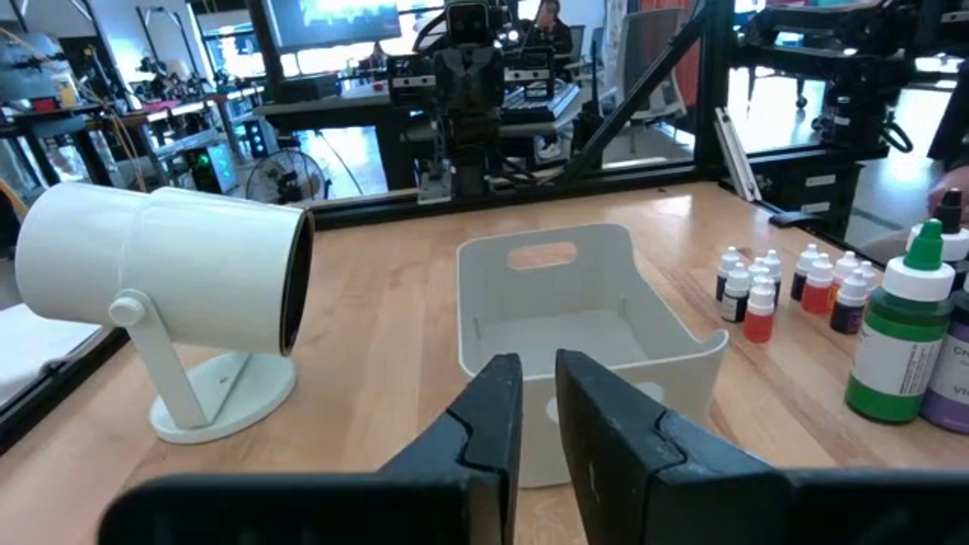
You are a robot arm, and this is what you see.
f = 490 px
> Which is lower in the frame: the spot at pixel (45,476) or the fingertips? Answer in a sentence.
In the frame, the spot at pixel (45,476) appears lower than the fingertips.
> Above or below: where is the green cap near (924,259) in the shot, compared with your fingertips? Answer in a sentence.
In the shot, the green cap near (924,259) is above the fingertips.
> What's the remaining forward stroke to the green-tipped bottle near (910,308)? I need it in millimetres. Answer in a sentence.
The along-axis distance from the fingertips to the green-tipped bottle near (910,308) works out to 136 millimetres.
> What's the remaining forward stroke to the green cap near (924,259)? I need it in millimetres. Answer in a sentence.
The along-axis distance from the fingertips to the green cap near (924,259) works out to 139 millimetres.
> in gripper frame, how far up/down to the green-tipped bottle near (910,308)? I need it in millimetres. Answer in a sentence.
The up/down offset of the green-tipped bottle near (910,308) from the tool axis, in gripper coordinates, is 45 millimetres down.
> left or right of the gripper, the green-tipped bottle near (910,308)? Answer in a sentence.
To reach the green-tipped bottle near (910,308), the hand has to go right.
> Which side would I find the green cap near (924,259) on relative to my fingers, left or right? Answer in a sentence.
Relative to the gripper, the green cap near (924,259) is on the right.
